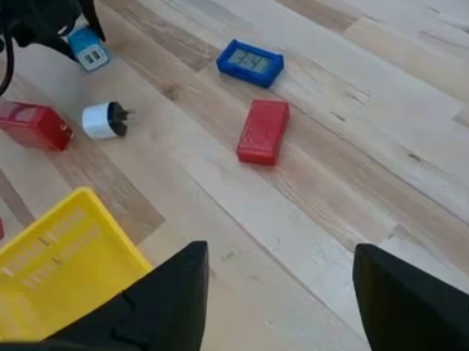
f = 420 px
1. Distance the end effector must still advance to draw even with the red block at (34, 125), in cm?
30.2 cm
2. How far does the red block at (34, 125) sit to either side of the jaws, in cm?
21.3 cm to the left
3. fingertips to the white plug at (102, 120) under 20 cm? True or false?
false
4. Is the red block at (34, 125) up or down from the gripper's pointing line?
down
